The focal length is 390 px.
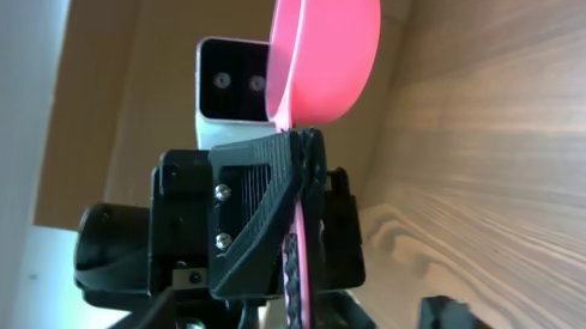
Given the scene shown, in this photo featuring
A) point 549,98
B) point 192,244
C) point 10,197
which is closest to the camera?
point 192,244

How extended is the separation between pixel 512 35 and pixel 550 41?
80 mm

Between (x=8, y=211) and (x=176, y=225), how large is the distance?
2.351m

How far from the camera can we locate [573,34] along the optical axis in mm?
487

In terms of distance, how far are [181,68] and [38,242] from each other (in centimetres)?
176.2

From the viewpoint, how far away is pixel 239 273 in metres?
0.143

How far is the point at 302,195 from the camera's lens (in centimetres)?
11.7

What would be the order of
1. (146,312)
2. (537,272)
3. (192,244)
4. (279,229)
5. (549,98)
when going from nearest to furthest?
(146,312)
(279,229)
(192,244)
(537,272)
(549,98)

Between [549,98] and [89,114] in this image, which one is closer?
[549,98]

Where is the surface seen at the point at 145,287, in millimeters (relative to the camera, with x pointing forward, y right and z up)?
(238, -90, -75)

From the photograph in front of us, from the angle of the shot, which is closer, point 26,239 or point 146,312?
point 146,312

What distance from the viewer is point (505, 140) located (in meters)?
0.560

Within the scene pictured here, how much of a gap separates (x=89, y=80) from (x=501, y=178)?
2.715 feet

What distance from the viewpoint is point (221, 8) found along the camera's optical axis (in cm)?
87.5

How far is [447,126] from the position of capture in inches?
27.62

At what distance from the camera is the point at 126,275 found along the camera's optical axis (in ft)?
0.771

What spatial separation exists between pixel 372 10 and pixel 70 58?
0.883 m

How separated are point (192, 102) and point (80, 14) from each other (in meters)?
0.287

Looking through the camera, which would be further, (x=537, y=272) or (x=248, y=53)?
(x=537, y=272)

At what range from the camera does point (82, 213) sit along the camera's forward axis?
88.7cm

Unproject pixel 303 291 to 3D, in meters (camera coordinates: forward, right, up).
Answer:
(0.122, 0.003, -0.040)

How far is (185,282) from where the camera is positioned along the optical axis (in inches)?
6.92

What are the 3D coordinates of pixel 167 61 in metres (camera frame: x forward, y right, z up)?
(0.873, -0.279, 0.229)
